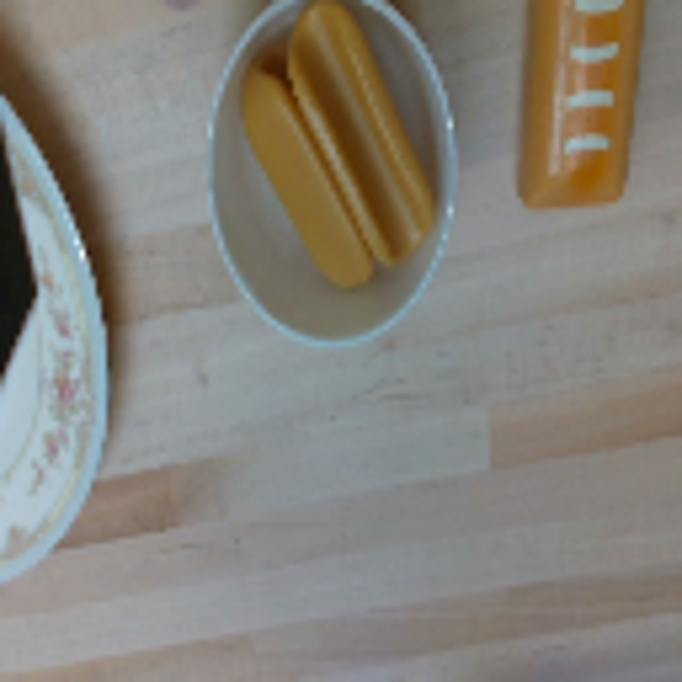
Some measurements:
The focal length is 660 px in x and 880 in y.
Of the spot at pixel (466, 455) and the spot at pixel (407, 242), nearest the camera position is the spot at pixel (407, 242).
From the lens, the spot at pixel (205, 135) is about 28 cm away.
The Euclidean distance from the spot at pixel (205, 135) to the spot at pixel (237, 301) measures 6 cm.
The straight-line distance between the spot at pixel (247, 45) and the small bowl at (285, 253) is 7 cm.
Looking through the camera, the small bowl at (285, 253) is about 29 cm away.
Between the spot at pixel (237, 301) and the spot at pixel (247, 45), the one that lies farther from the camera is the spot at pixel (237, 301).
